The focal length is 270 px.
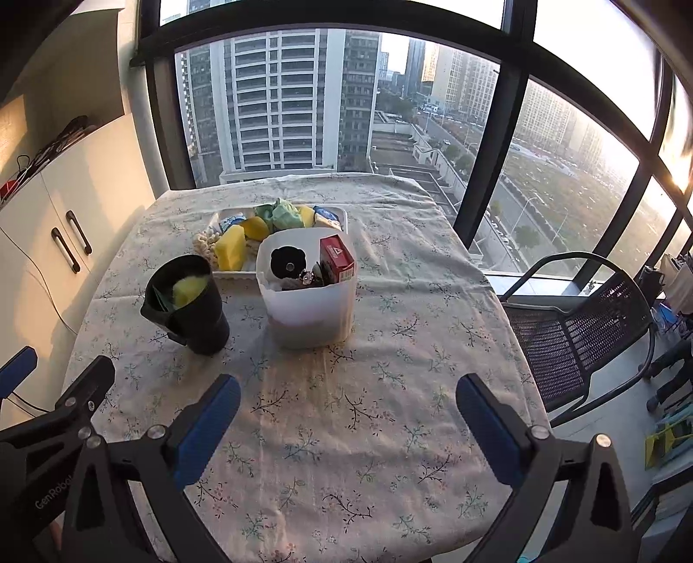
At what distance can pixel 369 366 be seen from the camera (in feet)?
1.092

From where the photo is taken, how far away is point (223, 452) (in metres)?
0.246

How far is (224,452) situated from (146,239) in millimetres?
508

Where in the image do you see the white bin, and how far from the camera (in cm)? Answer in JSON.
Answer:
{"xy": [309, 312], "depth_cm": 27.8}

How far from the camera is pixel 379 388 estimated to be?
0.315 meters

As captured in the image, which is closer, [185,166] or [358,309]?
[358,309]

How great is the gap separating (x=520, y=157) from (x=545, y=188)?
0.234 metres

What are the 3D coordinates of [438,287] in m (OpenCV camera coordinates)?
(0.152, -0.023, 0.426)

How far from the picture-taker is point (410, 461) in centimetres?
25.6

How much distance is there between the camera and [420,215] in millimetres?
568

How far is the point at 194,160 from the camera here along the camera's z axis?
0.761 meters

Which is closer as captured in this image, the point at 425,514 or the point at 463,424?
the point at 425,514

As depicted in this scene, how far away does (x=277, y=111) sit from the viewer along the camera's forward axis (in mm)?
727

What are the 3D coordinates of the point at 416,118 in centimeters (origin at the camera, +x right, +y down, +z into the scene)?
(24.7, -64.6, 75.6)

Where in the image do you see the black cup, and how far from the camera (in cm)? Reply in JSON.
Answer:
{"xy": [195, 310], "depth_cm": 24.9}

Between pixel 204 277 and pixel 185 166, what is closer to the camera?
pixel 204 277

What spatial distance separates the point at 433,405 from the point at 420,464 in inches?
3.03

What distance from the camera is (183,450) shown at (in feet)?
0.200

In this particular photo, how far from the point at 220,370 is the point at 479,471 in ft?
1.155

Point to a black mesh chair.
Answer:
[576, 329]

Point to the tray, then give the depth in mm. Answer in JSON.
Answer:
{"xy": [342, 217], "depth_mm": 495}
